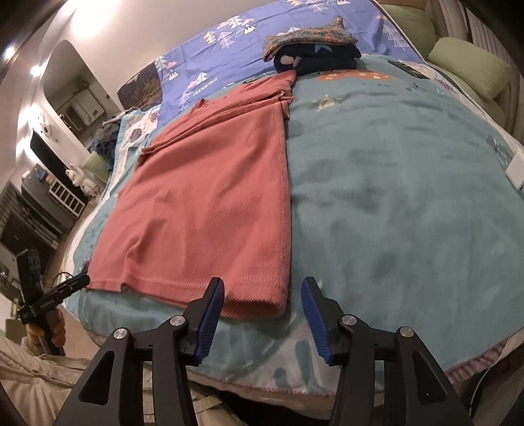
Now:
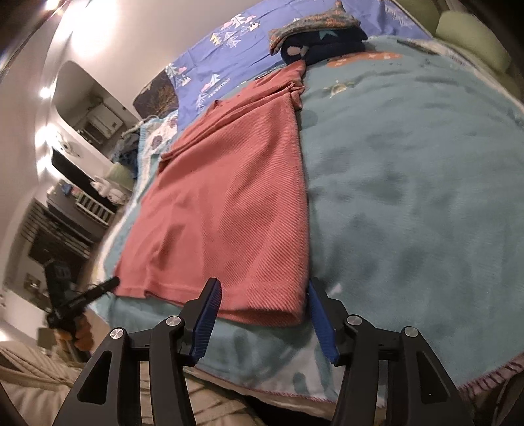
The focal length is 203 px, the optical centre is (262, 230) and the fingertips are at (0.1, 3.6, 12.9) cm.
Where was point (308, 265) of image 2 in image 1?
[290, 262]
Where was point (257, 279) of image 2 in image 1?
[240, 274]
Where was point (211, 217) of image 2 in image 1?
[194, 214]
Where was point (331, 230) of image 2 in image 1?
[313, 232]
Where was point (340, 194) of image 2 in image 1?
[322, 201]
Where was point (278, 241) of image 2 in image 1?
[262, 239]
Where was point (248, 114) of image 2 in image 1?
[237, 118]
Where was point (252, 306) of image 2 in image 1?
[235, 300]
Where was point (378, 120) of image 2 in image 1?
[362, 137]
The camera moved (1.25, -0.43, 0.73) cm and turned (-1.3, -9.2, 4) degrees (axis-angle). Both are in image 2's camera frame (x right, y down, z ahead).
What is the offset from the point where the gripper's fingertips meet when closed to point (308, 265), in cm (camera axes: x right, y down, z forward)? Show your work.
Match in image 1: (290, 262)
Lens distortion: small
Without the rotation = (290, 262) rotated by (1.3, 9.2, -4) degrees = (326, 255)
Disparity in x = 326 - 308 = 18 px
Pixels from centre = 326 - 262 = 64 px
Depth = (focal length × move right - pixels from centre × move ahead) / disparity = (203 × 1.25 - 64 × 0.73) / 18 = (253.75 - 46.72) / 18 = 207.03 / 18 = 11.5 cm
Right of the camera = (x - centre x) × depth / focal length = (308 - 262) × 11.5 / 203 = 2.6 cm
Down from the camera = (y - centre y) × depth / focal length = (265 - 230) × 11.5 / 203 = 2.0 cm
Offset = (right, down, depth) - fingertips = (2.6, 2.0, 11.5) - (0.1, 3.6, 12.9) = (2.5, -1.6, -1.4) cm
If I closed now, would that point be between the fingertips? no
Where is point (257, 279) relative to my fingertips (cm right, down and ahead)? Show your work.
Match in image 1: (240, 274)
Lens distortion: small
Without the rotation = (240, 274) rotated by (1.3, 9.2, -4) degrees = (276, 269)
Disparity in x = 276 - 257 = 19 px
Pixels from centre = 276 - 262 = 14 px
Depth = (focal length × move right - pixels from centre × move ahead) / disparity = (203 × 1.25 - 14 × 0.73) / 19 = (253.75 - 10.22) / 19 = 243.53 / 19 = 12.8 cm
Right of the camera = (x - centre x) × depth / focal length = (257 - 262) × 12.8 / 203 = -0.3 cm
Down from the camera = (y - centre y) × depth / focal length = (279 - 230) × 12.8 / 203 = 3.1 cm
Offset = (right, down, depth) - fingertips = (-0.3, 3.1, 12.8) - (0.1, 3.6, 12.9) = (-0.4, -0.5, -0.1) cm
If I closed now, would that point be between the fingertips? yes
